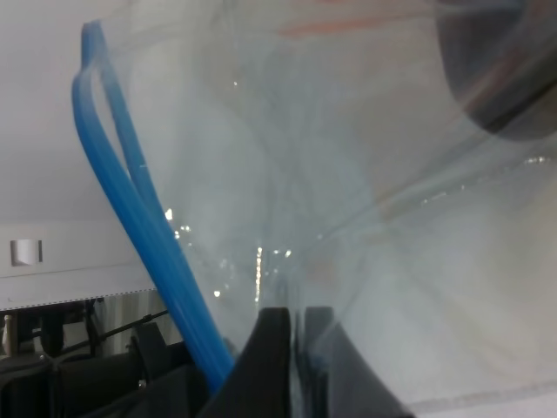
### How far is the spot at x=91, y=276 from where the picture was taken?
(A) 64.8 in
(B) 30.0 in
(A) 64.8 in

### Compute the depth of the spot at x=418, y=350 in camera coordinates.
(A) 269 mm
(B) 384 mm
(A) 269 mm

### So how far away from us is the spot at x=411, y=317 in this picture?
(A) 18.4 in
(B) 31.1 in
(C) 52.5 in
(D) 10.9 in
(D) 10.9 in

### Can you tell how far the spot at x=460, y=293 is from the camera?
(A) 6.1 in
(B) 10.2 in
(B) 10.2 in

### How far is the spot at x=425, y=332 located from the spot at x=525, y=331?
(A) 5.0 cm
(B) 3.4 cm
(A) 5.0 cm

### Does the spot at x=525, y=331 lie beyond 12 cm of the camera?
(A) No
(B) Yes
(B) Yes

